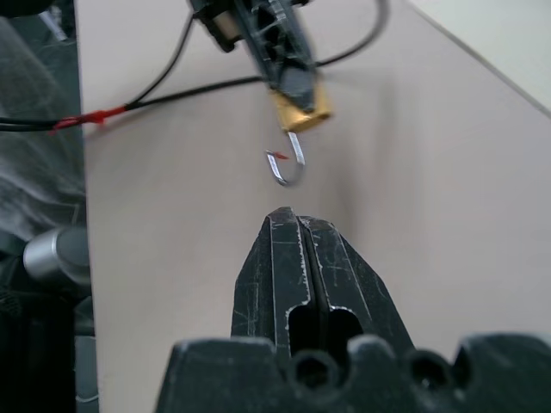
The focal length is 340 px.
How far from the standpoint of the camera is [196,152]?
302mm

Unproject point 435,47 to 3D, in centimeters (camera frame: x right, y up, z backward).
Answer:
(16.6, 16.1, -34.7)

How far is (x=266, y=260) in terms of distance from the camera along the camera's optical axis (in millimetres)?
71

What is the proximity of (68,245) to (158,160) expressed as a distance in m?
0.162

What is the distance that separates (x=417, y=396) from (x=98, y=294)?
239 mm

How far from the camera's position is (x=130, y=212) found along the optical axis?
10.73 inches

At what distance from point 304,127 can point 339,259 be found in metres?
0.098

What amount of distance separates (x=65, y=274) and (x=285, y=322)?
376mm

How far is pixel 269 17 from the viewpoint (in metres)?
0.160

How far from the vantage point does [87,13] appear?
47.2cm

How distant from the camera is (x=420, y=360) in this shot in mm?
52

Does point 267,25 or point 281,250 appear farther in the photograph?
point 267,25

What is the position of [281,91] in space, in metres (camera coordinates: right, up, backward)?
(0.004, 0.052, -0.156)

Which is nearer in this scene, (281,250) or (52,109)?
(281,250)

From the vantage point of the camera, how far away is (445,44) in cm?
35.0

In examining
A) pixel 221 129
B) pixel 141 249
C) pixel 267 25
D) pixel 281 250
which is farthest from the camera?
pixel 221 129

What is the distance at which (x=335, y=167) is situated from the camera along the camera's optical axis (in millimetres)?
276

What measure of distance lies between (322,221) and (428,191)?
20.1 cm

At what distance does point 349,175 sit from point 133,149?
195 mm

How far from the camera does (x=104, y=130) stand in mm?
327

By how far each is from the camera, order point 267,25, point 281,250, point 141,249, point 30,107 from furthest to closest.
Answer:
point 30,107
point 141,249
point 267,25
point 281,250

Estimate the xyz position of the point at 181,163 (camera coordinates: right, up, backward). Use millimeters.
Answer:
(-80, 36, -297)

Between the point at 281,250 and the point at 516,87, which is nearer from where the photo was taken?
the point at 281,250
